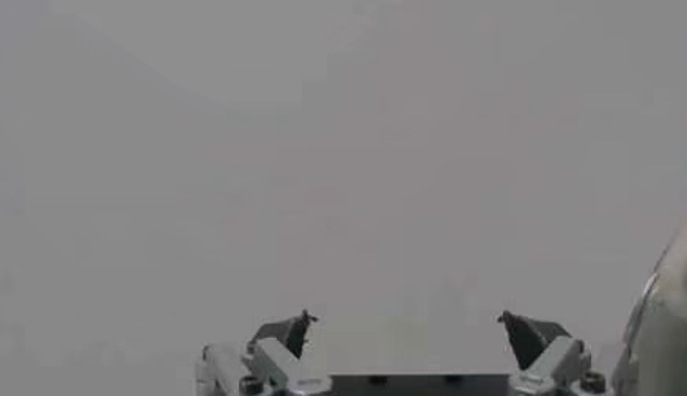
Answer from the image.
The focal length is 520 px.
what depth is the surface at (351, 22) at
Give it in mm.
Approximately 567 mm.
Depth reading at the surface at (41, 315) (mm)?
Approximately 563 mm.
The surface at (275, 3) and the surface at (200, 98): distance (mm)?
Approximately 132 mm.
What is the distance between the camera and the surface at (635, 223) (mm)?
Approximately 533 mm.
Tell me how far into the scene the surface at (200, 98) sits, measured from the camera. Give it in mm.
Approximately 569 mm.
